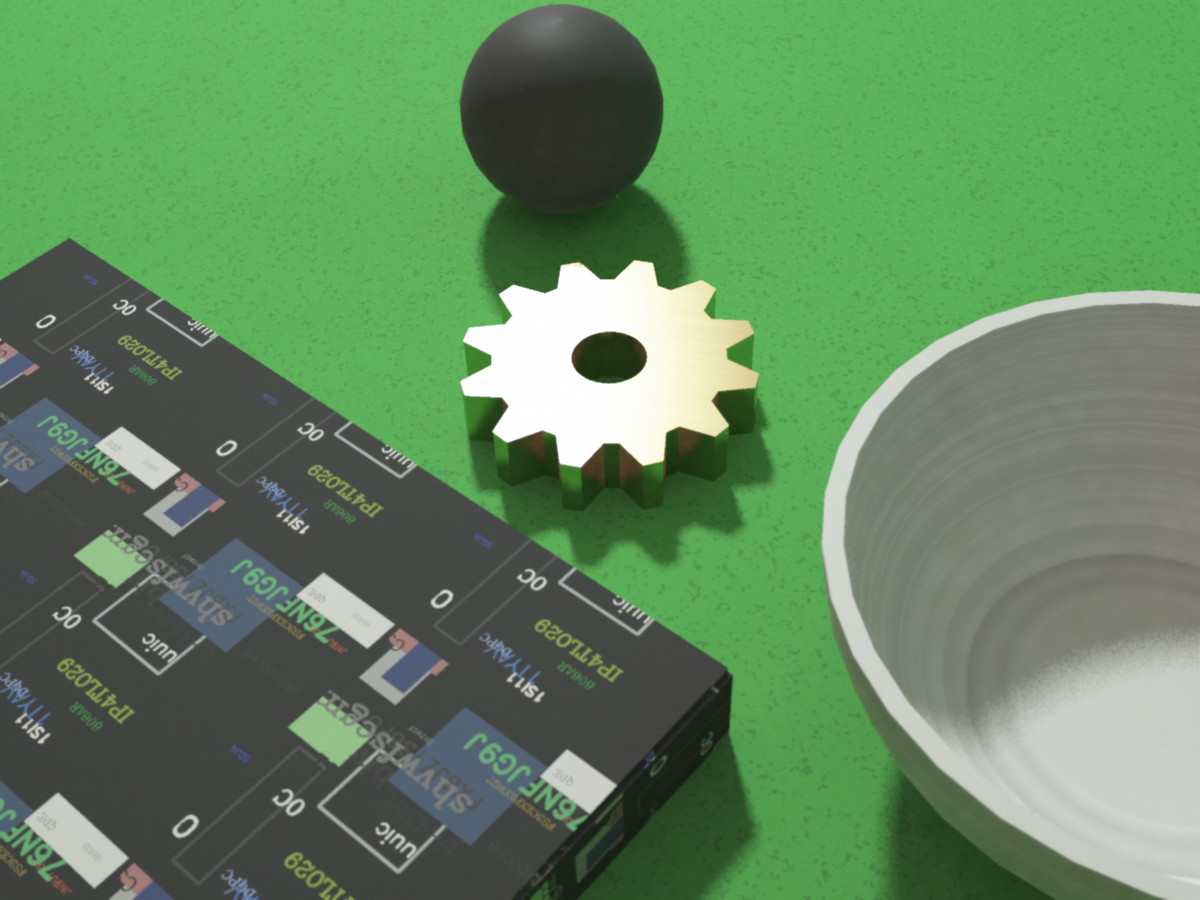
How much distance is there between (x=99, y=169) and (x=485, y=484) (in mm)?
135

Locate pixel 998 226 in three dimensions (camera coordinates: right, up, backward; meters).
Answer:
(0.085, 0.048, -0.334)

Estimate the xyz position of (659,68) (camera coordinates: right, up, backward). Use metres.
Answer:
(0.014, 0.092, -0.378)

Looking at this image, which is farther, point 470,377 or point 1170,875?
point 470,377

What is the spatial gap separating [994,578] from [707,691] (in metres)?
0.058

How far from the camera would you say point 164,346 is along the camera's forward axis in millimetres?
290

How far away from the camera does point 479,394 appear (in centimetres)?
28.6

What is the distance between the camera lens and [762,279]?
1.064 ft

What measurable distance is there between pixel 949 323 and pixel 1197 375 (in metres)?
0.061

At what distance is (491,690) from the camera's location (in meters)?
0.236

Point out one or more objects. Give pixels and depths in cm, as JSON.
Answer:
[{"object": "gear", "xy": [610, 422], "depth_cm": 28.1}]

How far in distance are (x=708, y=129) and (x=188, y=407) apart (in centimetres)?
14.4

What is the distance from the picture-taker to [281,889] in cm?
21.5

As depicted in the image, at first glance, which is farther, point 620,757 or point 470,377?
point 470,377

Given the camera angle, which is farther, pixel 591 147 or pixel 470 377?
pixel 591 147

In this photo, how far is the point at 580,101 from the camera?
0.309 m

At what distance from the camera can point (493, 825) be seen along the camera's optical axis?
220 mm

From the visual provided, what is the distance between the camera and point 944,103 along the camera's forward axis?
36.5 cm
